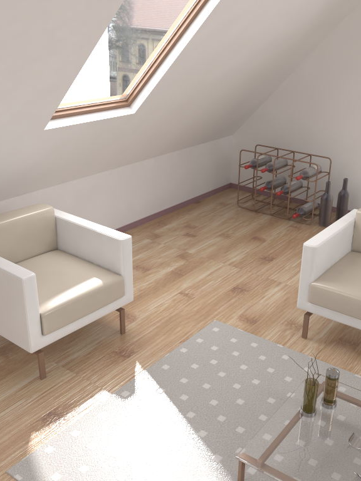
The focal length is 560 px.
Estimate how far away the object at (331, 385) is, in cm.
258.6
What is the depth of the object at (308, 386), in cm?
249.7
